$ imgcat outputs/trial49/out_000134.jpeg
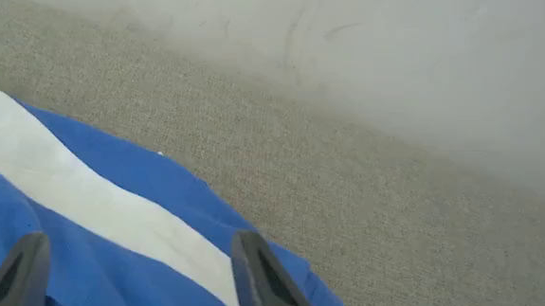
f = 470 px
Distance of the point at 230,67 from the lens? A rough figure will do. 496 millimetres
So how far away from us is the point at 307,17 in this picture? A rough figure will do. 442 millimetres
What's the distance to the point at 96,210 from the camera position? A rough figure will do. 194 millimetres
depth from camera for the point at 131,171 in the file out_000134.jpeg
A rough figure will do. 223 millimetres
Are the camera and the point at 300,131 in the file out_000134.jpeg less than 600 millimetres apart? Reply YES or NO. YES
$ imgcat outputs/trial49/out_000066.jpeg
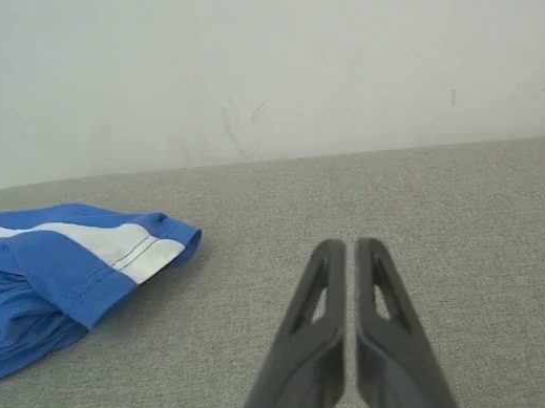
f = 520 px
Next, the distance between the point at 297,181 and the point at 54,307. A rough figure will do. 207 millimetres
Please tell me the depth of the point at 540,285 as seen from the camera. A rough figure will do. 280 millimetres
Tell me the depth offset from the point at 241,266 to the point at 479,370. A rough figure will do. -100 millimetres
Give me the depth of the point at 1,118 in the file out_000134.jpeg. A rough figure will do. 202 millimetres
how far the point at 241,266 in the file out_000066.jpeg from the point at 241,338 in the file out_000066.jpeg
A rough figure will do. 61 millimetres
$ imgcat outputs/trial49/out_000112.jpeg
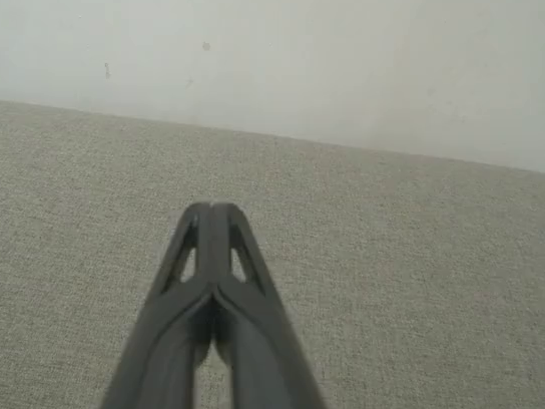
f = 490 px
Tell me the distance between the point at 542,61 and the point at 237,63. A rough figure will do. 339 millimetres
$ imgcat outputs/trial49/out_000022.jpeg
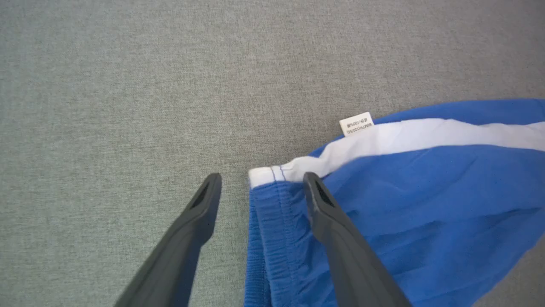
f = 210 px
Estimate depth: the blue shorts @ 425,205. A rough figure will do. 130 millimetres
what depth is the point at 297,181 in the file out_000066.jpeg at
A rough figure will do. 440 millimetres
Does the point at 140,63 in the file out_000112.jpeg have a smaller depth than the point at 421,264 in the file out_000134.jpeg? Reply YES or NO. NO
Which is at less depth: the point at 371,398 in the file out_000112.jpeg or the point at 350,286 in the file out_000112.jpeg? the point at 371,398 in the file out_000112.jpeg
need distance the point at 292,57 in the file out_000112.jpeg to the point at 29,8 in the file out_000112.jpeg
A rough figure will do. 321 millimetres
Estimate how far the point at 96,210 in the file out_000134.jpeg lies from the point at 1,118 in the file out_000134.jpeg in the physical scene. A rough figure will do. 67 millimetres
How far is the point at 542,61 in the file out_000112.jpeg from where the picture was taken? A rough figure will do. 566 millimetres
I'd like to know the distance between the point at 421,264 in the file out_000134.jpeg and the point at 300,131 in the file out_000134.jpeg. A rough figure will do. 114 millimetres
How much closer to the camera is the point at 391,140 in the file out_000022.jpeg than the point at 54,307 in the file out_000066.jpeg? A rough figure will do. 155 millimetres
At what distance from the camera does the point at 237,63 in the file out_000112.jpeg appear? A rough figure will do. 578 millimetres
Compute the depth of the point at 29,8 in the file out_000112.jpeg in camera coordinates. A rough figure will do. 544 millimetres
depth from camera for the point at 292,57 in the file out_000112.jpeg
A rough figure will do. 573 millimetres
